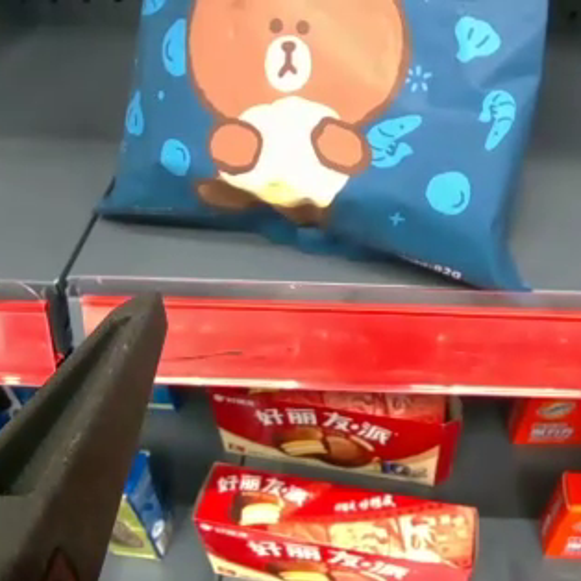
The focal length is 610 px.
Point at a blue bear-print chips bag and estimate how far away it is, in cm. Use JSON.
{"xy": [330, 113], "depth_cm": 21.0}
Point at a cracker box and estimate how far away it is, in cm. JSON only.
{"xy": [354, 544], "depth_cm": 48.2}
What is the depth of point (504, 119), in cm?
21.5
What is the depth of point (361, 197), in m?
0.219
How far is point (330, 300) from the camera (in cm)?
25.3
